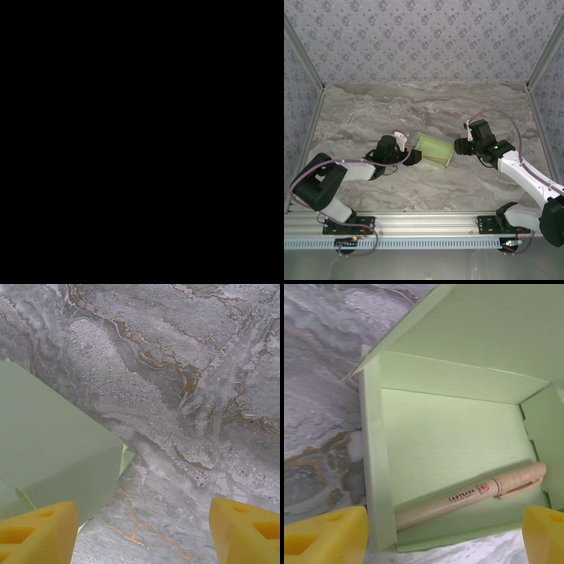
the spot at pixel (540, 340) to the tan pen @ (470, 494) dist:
10.0 cm
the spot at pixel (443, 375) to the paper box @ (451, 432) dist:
4.2 cm
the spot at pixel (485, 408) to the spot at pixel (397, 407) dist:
7.9 cm
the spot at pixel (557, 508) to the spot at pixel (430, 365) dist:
15.1 cm
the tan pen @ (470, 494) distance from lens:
15.8 cm
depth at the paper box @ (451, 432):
18.2 cm
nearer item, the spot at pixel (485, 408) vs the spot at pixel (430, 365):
The spot at pixel (430, 365)
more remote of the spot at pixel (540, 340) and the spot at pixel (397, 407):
The spot at pixel (397, 407)
